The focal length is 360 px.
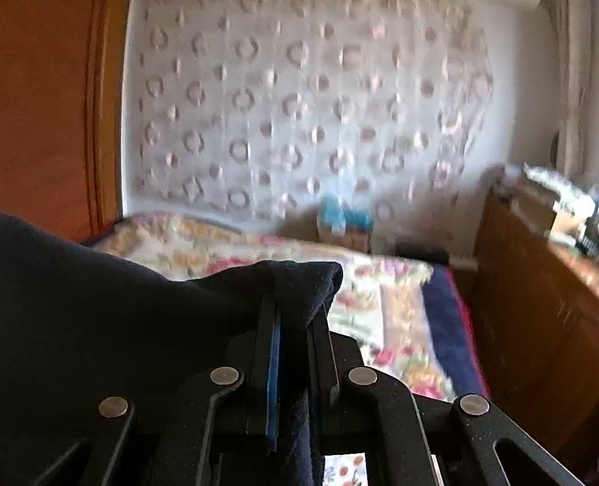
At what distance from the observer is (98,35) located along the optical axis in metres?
1.075

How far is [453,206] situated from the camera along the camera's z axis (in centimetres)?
209.1

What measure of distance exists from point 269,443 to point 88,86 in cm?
145.7

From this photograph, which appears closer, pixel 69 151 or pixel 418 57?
pixel 69 151

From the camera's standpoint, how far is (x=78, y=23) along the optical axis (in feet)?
3.095

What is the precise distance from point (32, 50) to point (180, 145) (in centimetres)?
137.1

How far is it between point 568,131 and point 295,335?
213.8 centimetres

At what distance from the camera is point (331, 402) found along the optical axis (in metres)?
0.075

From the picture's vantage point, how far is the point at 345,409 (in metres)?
0.074

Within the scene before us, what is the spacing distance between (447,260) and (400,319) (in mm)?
1069

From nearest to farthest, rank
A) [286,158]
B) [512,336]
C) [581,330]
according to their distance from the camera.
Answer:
[581,330], [512,336], [286,158]

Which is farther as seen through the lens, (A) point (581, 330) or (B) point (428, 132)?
(B) point (428, 132)

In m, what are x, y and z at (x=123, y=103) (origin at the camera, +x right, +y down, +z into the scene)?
(-1.156, -0.897, 2.072)

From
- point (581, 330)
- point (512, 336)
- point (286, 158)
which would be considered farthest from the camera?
point (286, 158)

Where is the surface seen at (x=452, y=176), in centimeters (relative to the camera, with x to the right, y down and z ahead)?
(91.5, -38.6, 202.9)

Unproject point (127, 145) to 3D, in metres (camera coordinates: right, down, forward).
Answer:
(-1.148, -0.634, 2.189)

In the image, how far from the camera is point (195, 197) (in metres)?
2.269

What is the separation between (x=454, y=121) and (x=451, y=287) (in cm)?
106.1

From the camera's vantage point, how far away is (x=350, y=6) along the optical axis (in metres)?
1.723

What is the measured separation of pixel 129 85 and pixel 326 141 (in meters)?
1.325

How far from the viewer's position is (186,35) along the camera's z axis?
6.114ft

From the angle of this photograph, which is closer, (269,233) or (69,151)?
(69,151)

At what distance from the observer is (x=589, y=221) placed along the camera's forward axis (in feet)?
4.405
